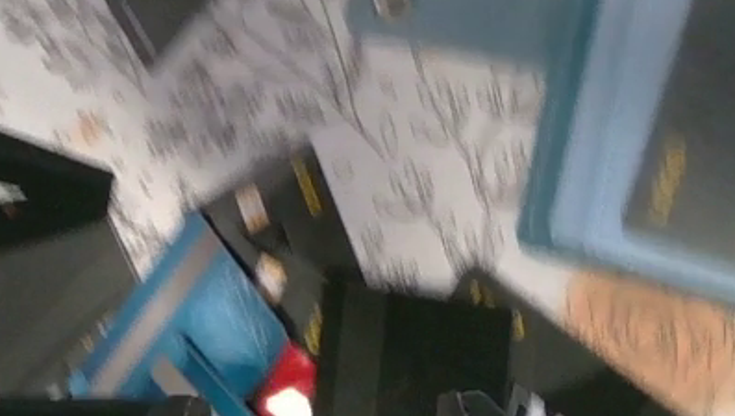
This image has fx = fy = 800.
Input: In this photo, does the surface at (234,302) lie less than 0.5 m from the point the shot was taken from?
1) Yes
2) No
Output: 1) Yes
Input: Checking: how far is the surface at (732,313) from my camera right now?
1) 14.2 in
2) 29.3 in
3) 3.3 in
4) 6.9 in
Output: 4) 6.9 in
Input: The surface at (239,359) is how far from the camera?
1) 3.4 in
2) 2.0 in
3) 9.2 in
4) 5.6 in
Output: 3) 9.2 in
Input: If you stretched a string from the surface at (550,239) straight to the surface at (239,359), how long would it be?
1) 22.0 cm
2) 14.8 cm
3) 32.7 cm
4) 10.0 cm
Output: 4) 10.0 cm
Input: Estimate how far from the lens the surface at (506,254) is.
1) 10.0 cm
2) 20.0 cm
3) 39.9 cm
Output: 2) 20.0 cm
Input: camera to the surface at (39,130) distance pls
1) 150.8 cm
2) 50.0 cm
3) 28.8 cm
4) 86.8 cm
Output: 3) 28.8 cm
